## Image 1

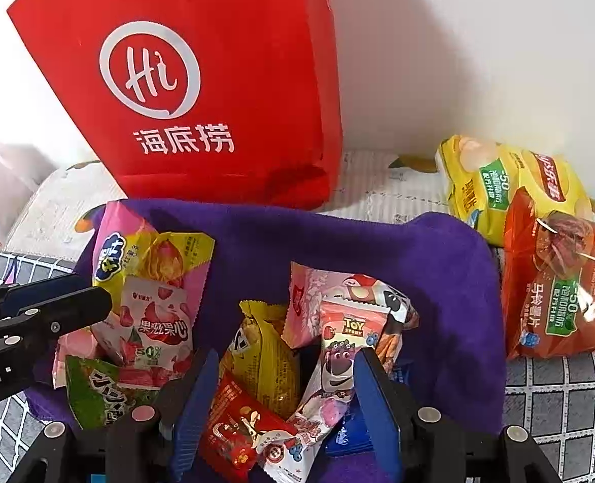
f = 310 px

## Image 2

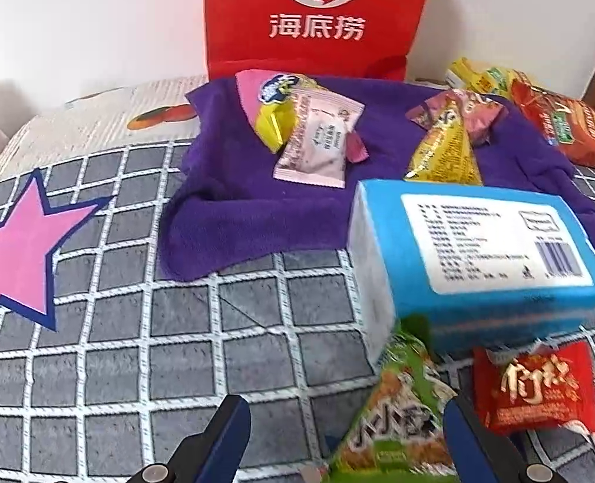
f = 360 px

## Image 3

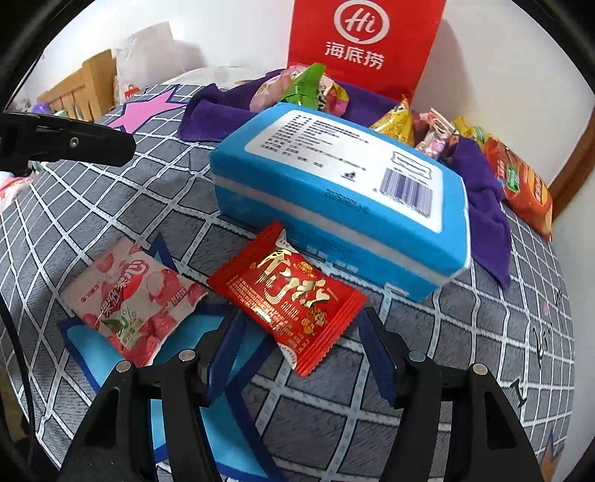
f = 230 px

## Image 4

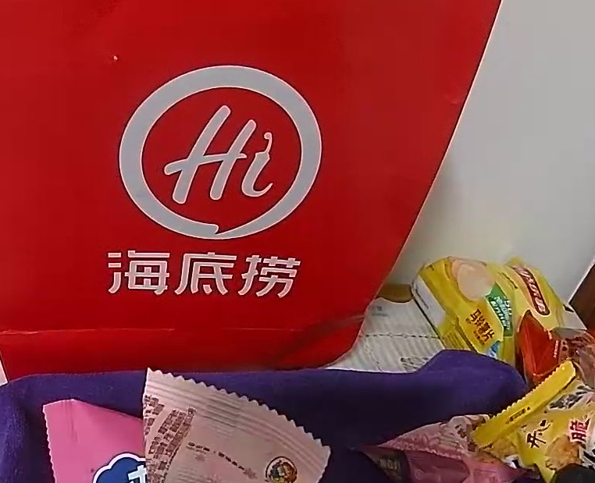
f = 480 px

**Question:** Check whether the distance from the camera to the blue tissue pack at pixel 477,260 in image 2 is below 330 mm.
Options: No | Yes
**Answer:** Yes

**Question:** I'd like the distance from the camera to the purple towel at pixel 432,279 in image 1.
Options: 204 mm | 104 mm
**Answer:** 204 mm

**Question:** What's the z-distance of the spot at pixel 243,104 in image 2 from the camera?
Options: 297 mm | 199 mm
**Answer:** 297 mm

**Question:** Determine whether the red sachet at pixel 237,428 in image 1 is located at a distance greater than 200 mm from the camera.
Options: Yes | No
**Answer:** No

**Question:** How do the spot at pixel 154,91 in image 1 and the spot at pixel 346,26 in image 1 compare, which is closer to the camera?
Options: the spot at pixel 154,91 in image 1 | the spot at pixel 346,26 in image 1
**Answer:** the spot at pixel 154,91 in image 1

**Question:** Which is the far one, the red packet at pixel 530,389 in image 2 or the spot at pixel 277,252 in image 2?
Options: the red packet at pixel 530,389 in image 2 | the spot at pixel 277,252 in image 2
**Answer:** the spot at pixel 277,252 in image 2

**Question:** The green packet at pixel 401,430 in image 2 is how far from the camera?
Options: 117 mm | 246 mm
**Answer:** 117 mm

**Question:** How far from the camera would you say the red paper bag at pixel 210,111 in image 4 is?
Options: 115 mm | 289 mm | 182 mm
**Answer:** 182 mm

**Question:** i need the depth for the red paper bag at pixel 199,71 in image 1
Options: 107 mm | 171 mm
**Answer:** 171 mm

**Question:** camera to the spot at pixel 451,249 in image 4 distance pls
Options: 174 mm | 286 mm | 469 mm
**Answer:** 469 mm

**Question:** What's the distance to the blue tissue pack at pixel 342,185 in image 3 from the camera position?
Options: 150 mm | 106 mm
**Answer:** 106 mm

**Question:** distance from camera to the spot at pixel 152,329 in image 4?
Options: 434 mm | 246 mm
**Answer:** 246 mm

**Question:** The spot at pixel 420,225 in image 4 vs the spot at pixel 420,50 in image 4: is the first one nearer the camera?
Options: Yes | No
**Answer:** No

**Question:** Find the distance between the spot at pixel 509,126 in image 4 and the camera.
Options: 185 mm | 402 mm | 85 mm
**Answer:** 402 mm

